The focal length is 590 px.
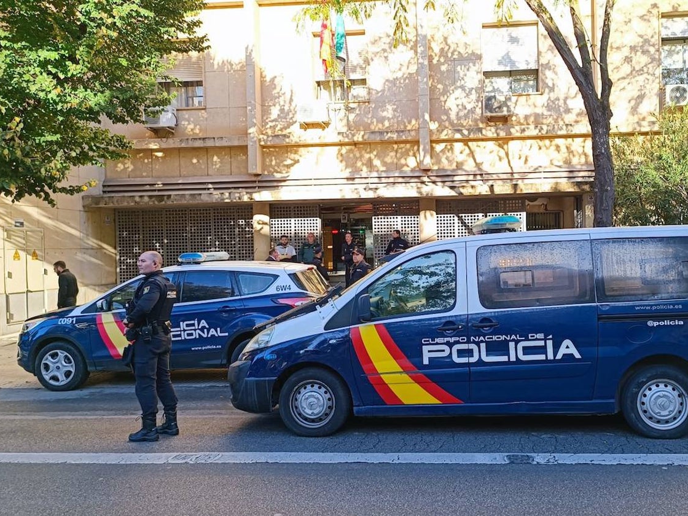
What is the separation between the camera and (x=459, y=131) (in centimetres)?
1476

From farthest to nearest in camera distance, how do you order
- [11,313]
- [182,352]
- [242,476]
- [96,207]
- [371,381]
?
[96,207] → [11,313] → [182,352] → [371,381] → [242,476]

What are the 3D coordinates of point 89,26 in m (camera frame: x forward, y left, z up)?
(8.66, 3.73, 3.39)

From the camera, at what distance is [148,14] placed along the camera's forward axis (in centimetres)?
862

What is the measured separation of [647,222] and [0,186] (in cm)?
1106

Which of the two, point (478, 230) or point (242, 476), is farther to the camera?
point (478, 230)

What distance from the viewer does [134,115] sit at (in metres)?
10.1

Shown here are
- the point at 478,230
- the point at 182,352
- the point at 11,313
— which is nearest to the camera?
the point at 478,230

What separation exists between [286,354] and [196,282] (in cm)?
334

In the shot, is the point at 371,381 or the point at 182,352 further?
the point at 182,352

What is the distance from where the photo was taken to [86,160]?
9.90m

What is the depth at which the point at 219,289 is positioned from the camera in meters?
8.49

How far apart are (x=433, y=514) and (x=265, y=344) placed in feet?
8.04

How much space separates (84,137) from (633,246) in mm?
8380

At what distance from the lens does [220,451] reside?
17.9 ft

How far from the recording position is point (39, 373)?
27.4 feet

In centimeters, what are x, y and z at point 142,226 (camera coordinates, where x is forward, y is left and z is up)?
(1686, 576, 90)

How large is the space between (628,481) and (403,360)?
6.76ft

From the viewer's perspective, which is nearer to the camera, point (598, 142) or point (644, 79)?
point (598, 142)

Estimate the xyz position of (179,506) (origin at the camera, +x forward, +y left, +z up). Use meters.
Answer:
(4.21, 1.17, -1.77)

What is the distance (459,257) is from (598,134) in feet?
17.4

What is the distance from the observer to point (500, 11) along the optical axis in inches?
555

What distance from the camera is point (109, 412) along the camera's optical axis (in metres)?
7.13
